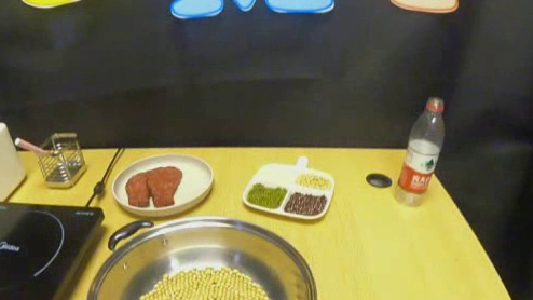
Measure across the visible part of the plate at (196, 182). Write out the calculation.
True size ≈ 20.6 cm
Edge pixels: (113, 194), (213, 177)
Apparent size = √((213 - 113)² + (194 - 177)²) = 101 px
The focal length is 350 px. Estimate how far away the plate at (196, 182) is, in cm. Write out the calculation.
Depth = focal length · true size / apparent size = 350 · 20.6 / 101 = 71.4 cm
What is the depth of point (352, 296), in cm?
43.8
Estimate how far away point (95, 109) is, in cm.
80.9
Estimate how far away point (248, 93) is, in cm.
75.6
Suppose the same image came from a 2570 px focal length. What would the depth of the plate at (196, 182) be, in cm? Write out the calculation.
Depth = focal length · true size / apparent size = 2570 · 20.6 / 101 = 524.2 cm
